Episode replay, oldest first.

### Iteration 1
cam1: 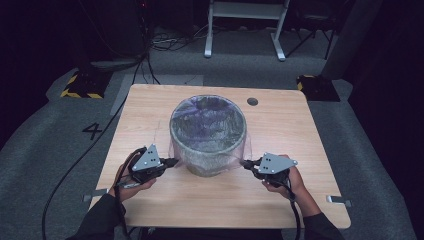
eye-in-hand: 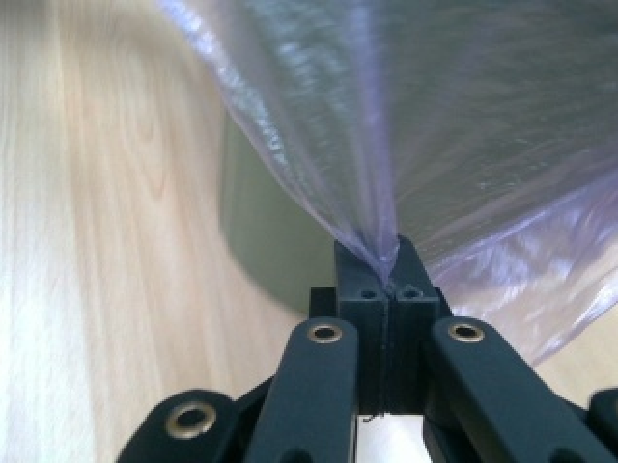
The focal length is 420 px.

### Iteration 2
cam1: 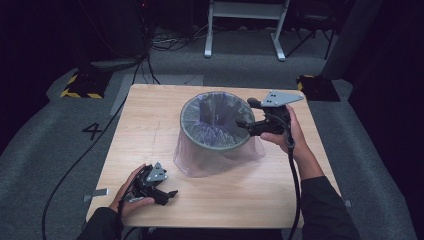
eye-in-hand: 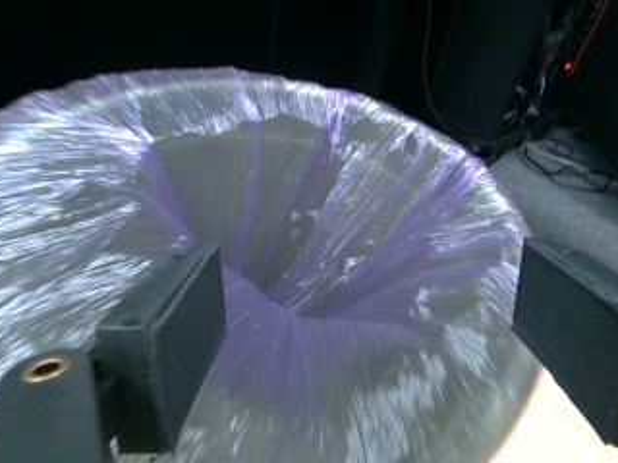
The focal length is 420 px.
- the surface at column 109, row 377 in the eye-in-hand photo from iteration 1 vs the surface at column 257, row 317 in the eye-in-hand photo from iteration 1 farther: The surface at column 257, row 317 in the eye-in-hand photo from iteration 1
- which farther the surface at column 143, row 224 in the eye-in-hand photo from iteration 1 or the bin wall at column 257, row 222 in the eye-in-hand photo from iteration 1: The surface at column 143, row 224 in the eye-in-hand photo from iteration 1
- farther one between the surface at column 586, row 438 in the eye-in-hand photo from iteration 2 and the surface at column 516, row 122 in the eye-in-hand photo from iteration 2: The surface at column 516, row 122 in the eye-in-hand photo from iteration 2
